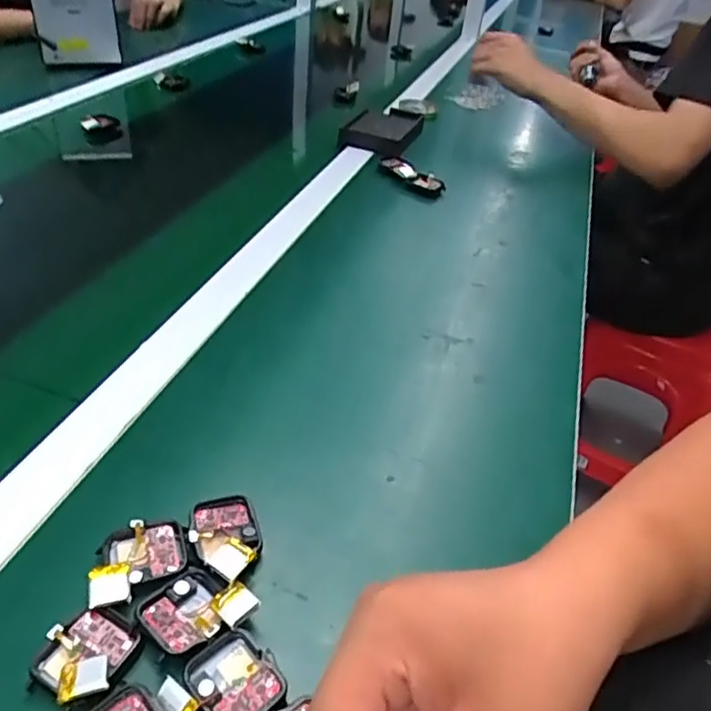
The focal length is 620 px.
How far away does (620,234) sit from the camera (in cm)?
104.8

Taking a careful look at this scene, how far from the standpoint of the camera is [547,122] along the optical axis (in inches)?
41.75

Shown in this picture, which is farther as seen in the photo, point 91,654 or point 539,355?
point 539,355

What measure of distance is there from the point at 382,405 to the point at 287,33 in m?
1.36

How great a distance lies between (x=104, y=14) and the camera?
1008 millimetres

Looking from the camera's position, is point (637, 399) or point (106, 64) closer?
point (106, 64)

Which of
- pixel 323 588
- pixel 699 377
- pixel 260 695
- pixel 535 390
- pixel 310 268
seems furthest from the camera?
pixel 699 377

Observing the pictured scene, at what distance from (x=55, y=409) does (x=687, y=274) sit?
3.126 ft

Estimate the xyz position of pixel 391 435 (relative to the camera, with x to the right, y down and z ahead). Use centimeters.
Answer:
(2.7, 5.8, 45.0)

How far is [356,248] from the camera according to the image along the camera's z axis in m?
0.63

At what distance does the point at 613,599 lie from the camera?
0.792 feet

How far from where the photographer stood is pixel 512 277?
2.080 ft

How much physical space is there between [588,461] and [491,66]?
80.6 cm

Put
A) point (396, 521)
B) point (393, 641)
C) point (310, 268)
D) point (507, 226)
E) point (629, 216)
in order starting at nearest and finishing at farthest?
point (393, 641) < point (396, 521) < point (310, 268) < point (507, 226) < point (629, 216)

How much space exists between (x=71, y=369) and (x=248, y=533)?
0.97 m

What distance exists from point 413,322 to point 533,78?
58.4 cm

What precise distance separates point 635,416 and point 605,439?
9.3cm

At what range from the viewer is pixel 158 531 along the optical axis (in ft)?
1.14

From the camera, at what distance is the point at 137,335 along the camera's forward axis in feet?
3.90

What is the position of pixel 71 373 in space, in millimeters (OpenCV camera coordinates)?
(-549, 34, 1193)

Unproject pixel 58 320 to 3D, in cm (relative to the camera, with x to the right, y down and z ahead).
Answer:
(-55.2, -6.5, 114.7)

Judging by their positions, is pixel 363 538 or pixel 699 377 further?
pixel 699 377

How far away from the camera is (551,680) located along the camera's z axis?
0.22 meters
